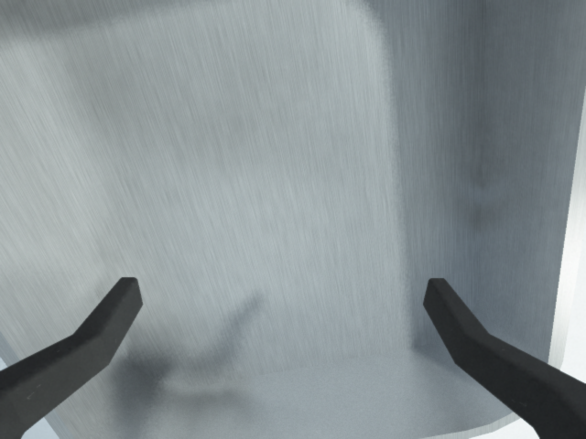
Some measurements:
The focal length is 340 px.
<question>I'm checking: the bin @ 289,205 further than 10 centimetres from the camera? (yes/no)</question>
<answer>Yes.</answer>
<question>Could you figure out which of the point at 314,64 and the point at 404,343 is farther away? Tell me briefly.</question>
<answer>Probably the point at 404,343.</answer>
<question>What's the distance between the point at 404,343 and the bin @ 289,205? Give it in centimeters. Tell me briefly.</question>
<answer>Best guess: 13.8 centimetres.</answer>
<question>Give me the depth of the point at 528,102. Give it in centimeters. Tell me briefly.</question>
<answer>I'd say 15.3 centimetres.</answer>
